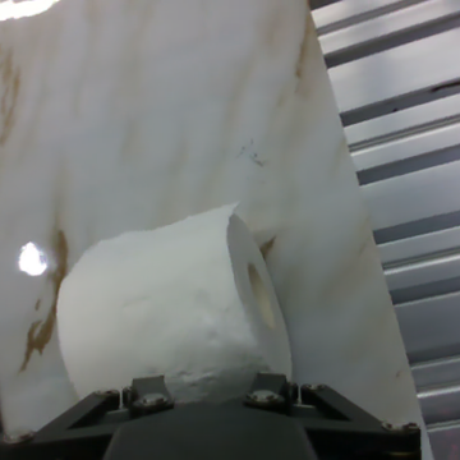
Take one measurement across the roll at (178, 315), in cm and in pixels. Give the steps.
Real size ≈ 13.3 cm
Opposite edges: (61, 347), (273, 290)
Size in the image = √((273 - 61)² + (347 - 290)²) = 220 px
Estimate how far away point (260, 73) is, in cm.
38.9
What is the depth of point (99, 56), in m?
0.416
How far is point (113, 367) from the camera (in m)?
0.308
